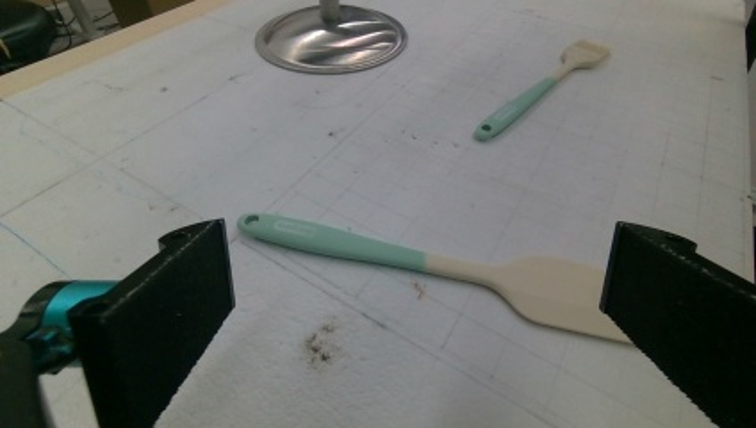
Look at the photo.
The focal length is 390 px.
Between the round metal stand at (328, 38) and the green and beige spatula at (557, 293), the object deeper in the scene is the round metal stand.
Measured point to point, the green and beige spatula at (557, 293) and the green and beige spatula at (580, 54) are 26 cm apart.
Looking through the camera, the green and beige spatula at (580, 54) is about 35 cm away.
